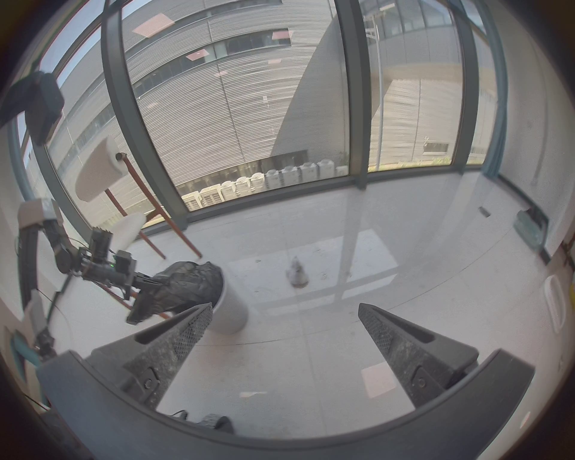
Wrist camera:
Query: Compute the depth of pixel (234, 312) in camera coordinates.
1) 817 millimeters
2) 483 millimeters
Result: 2)
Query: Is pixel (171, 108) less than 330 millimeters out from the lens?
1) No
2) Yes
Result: 1)
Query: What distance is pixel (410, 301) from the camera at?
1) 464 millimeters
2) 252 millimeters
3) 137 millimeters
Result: 1)
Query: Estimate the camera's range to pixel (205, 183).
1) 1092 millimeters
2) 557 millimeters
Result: 1)
